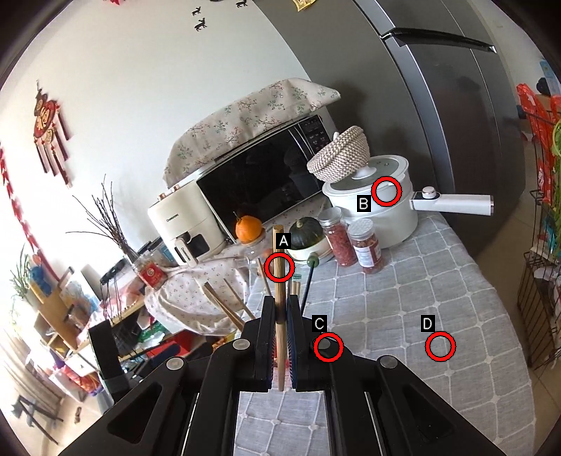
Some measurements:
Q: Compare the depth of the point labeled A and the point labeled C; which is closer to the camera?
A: the point labeled C
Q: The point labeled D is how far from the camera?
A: 250 mm
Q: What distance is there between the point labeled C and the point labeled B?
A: 416 mm
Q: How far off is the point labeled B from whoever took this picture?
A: 404 mm
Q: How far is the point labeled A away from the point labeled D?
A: 321 mm
